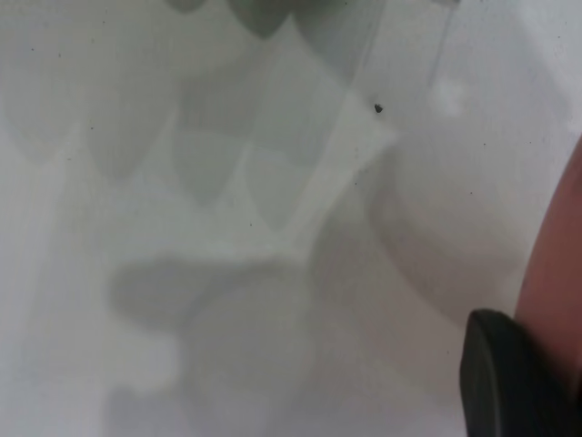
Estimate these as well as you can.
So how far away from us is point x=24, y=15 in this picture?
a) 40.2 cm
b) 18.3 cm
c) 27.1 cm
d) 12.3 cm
c)
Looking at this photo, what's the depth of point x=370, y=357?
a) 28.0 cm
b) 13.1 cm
a)
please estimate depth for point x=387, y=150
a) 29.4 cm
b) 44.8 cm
a)
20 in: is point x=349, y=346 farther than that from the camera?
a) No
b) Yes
a)
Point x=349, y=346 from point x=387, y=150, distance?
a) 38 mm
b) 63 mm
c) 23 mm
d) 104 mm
d)
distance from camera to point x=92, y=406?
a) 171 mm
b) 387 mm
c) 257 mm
c)
